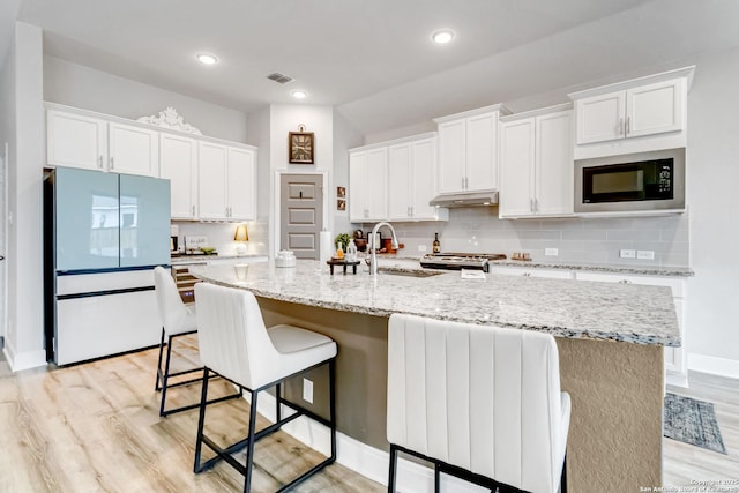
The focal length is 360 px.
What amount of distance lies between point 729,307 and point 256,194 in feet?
17.4

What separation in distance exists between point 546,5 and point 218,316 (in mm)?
3243

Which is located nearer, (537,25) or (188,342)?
(537,25)

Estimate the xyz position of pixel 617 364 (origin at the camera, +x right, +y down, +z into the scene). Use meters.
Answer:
(0.84, 0.40, 1.22)

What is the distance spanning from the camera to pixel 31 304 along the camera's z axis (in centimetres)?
326

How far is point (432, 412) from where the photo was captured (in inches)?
40.8

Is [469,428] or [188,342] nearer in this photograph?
[469,428]

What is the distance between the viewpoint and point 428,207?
179 inches

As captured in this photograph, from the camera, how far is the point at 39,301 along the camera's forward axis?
130 inches

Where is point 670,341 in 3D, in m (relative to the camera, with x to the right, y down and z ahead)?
(0.77, 0.24, 0.93)

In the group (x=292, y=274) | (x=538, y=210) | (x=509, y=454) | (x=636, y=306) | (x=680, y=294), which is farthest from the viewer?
(x=538, y=210)

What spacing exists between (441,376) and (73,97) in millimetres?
4875

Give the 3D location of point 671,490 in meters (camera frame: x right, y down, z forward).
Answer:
(1.41, 1.14, 1.69)

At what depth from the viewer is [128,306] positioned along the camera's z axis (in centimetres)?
354

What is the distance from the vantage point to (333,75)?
417cm

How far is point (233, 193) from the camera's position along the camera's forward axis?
5.01 metres

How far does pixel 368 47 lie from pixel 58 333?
3.85m

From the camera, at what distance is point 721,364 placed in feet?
10.0

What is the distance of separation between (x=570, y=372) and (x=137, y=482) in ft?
6.59

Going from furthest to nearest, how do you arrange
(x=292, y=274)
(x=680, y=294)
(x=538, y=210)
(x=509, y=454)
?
(x=538, y=210) > (x=680, y=294) > (x=292, y=274) > (x=509, y=454)

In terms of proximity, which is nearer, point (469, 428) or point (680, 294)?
point (469, 428)

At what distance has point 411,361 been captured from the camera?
106 centimetres

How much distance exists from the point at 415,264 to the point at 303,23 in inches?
108
